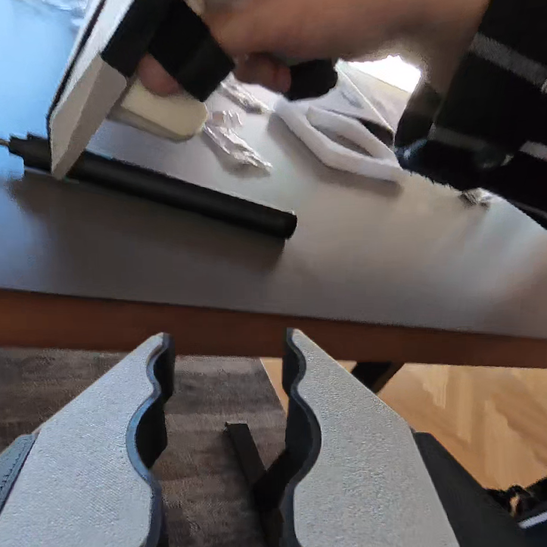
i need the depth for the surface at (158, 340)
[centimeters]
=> About 12.2 centimeters
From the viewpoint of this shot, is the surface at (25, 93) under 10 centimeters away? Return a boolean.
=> False
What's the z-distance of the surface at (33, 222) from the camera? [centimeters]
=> About 21.6 centimeters
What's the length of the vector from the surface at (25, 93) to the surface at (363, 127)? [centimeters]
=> About 37.4 centimeters
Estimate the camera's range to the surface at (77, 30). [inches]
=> About 18.1 inches
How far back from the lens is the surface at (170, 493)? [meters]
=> About 1.164 meters
